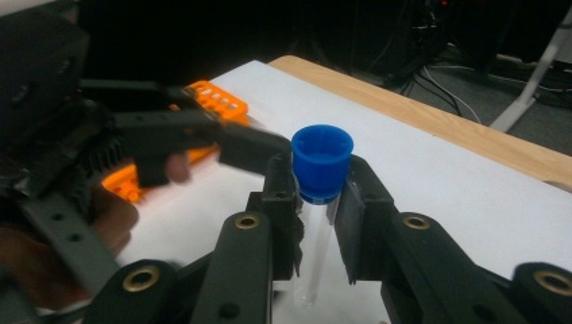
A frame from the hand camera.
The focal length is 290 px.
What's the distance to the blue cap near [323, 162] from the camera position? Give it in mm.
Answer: Somewhere near 66 millimetres.
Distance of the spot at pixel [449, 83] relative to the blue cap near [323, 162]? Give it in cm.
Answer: ~193.0 centimetres
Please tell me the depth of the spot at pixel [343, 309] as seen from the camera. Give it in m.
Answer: I'd estimate 0.252 metres.
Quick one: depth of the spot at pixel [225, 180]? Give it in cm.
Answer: 37.6 centimetres, roughly.
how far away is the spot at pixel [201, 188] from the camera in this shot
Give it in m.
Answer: It's 0.370 metres away.
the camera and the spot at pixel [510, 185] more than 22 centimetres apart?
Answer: Yes
